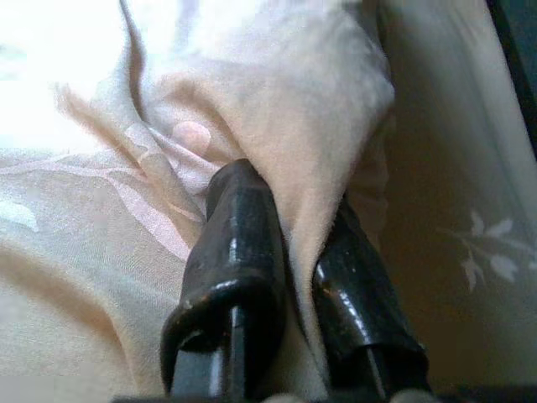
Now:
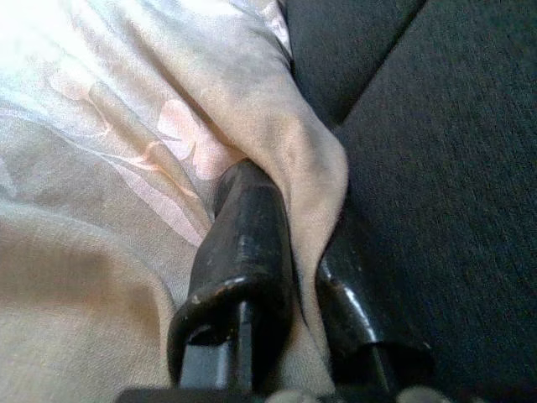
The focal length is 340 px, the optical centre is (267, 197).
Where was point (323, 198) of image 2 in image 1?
moved
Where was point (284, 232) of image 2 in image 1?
on the gripper
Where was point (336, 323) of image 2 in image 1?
on the gripper
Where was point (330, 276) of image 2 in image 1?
on the gripper
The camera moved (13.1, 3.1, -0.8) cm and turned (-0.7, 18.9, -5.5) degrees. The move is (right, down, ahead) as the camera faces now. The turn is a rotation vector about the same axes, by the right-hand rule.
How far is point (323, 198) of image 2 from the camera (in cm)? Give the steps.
Match in image 1: it moved, so can't triangulate
Depth ≈ 6.8 cm
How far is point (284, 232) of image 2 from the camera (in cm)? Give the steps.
Match in image 1: it moves with the camera, so can't triangulate
Depth ≈ 6.3 cm
